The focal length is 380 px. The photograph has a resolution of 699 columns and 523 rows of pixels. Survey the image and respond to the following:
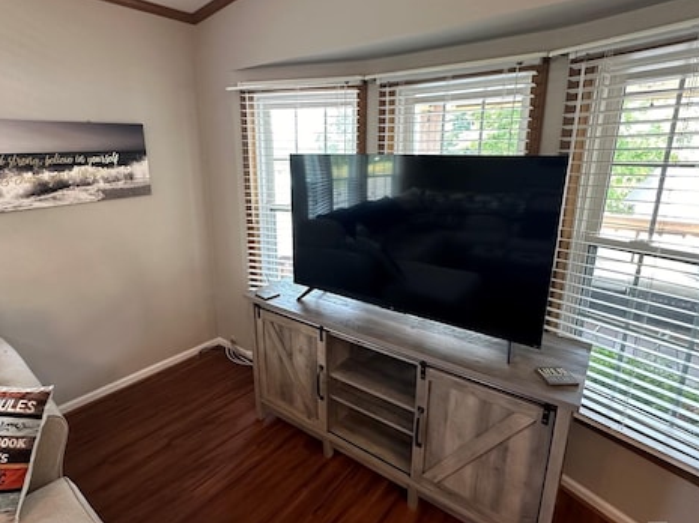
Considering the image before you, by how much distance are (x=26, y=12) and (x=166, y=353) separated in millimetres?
2286

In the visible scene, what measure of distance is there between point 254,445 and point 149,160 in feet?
6.38

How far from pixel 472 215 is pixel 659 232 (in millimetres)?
700

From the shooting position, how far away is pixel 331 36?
187 cm

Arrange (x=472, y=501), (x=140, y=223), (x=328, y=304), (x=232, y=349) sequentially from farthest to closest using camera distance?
(x=232, y=349), (x=140, y=223), (x=328, y=304), (x=472, y=501)

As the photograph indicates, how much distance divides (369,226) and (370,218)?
4 cm

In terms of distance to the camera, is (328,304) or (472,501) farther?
(328,304)

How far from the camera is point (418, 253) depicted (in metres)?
1.75

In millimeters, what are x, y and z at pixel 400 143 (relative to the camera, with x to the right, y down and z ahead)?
(278, -675, 2191)

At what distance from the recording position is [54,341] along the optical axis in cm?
224

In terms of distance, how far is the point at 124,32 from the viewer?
2.24 metres

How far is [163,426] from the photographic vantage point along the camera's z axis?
2.30 meters

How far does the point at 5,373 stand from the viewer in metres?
1.50

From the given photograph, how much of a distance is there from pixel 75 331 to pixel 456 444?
2305 mm

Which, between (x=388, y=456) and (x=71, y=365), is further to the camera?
(x=71, y=365)

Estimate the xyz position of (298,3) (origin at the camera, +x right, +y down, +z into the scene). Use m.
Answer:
(-0.28, -1.36, 1.97)

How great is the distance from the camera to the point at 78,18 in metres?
2.04

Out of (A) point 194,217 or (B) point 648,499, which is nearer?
(B) point 648,499

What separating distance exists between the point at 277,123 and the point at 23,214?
156 cm

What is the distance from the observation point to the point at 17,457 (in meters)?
1.19

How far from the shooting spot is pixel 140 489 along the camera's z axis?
1.89 m

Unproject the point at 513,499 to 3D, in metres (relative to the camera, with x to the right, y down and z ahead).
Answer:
(0.62, 0.92, 1.58)

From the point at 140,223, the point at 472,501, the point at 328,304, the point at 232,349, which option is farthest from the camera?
the point at 232,349
